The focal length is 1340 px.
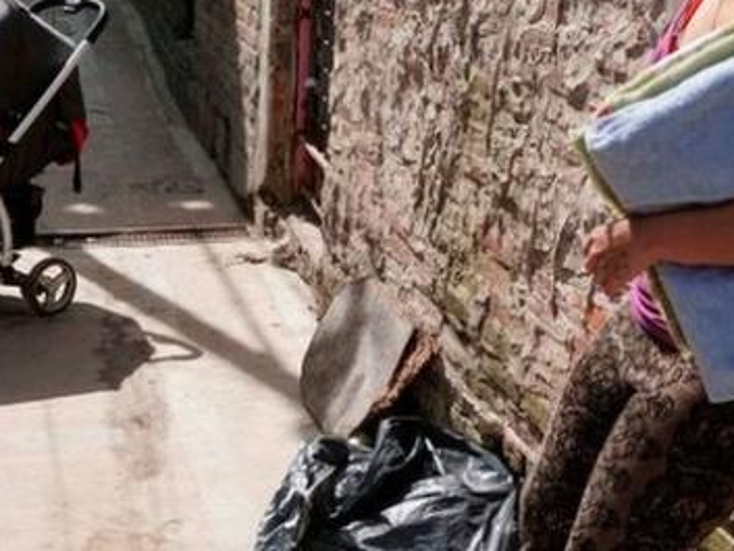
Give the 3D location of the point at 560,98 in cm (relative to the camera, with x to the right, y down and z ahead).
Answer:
(45, -42, 323)

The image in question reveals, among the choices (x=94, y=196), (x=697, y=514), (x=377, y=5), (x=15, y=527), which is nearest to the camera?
(x=697, y=514)

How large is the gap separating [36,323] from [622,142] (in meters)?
3.75

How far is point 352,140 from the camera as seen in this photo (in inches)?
193

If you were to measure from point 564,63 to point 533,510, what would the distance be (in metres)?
1.21

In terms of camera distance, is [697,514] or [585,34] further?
[585,34]

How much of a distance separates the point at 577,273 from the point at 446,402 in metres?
0.92

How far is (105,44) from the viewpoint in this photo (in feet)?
38.3

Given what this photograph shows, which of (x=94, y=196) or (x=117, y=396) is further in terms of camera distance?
(x=94, y=196)

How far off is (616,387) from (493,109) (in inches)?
59.4

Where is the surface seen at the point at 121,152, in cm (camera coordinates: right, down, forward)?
(-152, -76, 819)

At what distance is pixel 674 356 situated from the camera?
2.14 metres

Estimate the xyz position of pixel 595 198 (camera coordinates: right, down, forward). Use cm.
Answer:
(50, -17, 304)

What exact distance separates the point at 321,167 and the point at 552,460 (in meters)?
3.52

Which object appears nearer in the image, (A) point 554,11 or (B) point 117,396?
(A) point 554,11

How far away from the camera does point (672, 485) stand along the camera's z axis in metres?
2.11

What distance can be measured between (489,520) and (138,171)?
4.83 meters

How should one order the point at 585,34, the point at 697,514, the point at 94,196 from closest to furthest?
the point at 697,514
the point at 585,34
the point at 94,196

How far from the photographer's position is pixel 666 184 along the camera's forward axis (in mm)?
1975

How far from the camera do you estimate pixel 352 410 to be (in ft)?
13.9

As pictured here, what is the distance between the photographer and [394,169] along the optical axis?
14.6 ft

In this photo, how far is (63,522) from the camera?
3752 millimetres

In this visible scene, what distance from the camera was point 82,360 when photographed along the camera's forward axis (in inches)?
195
